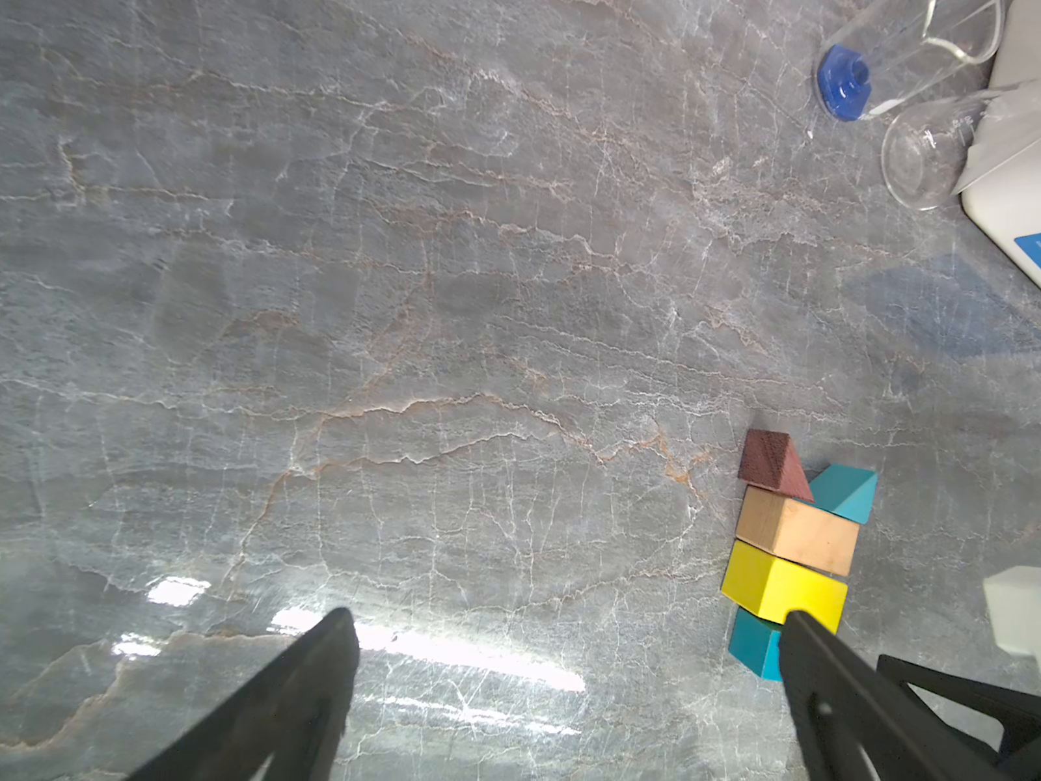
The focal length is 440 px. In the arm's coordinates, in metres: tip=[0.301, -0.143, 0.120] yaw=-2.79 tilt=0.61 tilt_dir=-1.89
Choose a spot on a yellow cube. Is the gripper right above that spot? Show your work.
Yellow cube: pixel (770, 587)
Where the gripper would land: (466, 507)
Offset right in the picture ≈ 0.149 m
Offset up in the picture ≈ -0.047 m
Picture right, in the arm's axes = (cos(yaw), sin(yaw)) = (cos(-2.79), sin(-2.79)) = (-0.939, -0.344)
Picture up, in the arm's axes = (-sin(yaw), cos(yaw)) = (0.344, -0.939)
Move = offset right × picture right + offset up × picture up = 0.149 × (-0.939, -0.344) + (-0.047) × (0.344, -0.939) = (-0.156, -0.007) m
New position = tip + move = (0.301, -0.143) + (-0.156, -0.007) = (0.145, -0.150) m
Length of the move = √((-0.156)² + (-0.007)²) = 0.156 m
Lined up (within 0.02 m)? 0.156 ≥ 0.02, so no
